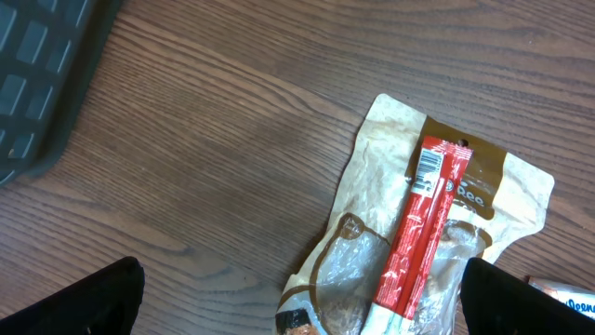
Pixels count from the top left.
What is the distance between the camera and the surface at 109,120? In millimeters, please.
About 269 mm.
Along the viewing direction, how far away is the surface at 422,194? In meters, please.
It's 0.214 m away.
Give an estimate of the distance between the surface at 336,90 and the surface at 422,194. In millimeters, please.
That's roughly 109 mm.
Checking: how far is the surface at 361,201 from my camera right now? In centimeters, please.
I'd say 23.8 cm.
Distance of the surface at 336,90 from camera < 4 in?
no
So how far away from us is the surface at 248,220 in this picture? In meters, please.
That's 0.260 m.
